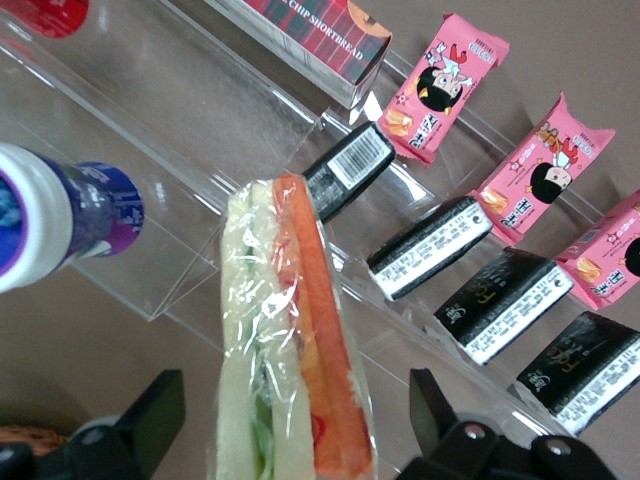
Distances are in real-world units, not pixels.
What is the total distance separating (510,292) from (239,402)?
169 mm

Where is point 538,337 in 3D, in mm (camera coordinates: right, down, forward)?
(206, 93, 368)

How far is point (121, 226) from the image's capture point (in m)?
0.190

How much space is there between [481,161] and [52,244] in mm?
336

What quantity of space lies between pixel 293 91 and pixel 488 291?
0.768ft

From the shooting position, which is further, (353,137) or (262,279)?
(353,137)

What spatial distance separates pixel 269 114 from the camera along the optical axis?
13.52 inches

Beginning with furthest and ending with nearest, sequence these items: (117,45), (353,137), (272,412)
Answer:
(117,45) > (353,137) > (272,412)

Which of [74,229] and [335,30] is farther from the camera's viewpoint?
[335,30]

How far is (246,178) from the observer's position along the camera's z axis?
1.145 ft

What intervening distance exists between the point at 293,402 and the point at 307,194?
10.0 centimetres

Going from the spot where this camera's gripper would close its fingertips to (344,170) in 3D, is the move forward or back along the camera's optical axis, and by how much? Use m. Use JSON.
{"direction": "forward", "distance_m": 0.060}

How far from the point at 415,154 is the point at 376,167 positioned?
0.102m

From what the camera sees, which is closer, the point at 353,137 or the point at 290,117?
the point at 353,137

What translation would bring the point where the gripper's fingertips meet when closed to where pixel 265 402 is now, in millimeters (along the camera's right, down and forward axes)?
(-10, 1, -26)

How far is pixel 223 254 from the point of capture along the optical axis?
177mm

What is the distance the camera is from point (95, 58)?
1.109ft

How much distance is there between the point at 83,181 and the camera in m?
0.165

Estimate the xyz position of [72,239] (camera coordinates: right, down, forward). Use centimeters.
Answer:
(-9.7, 0.0, 14.7)

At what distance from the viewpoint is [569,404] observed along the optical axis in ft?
0.761

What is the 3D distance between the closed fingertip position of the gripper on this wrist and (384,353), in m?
0.238

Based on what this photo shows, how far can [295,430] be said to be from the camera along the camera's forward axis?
0.124m

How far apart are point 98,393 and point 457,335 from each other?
353mm

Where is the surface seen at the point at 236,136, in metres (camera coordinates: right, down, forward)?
(-0.079, -0.093, 0.345)

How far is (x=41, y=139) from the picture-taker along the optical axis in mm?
289

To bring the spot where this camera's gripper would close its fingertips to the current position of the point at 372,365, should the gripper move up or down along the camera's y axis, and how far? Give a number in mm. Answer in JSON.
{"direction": "down", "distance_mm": 69}

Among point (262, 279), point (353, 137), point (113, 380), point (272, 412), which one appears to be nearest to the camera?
point (272, 412)
